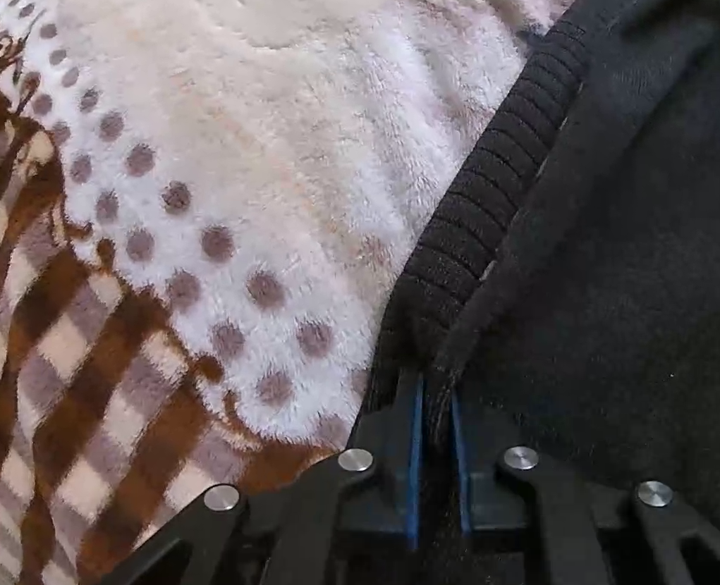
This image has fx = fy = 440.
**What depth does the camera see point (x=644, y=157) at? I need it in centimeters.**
~13.8 cm.

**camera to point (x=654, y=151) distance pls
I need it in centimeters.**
~13.7 cm.

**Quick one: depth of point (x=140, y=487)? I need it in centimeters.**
~13.0 cm.

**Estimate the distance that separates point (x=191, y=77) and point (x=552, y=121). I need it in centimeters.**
~14.0 cm.

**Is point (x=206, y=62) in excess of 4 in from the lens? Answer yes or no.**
Yes.

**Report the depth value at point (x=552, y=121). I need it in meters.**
~0.141 m.

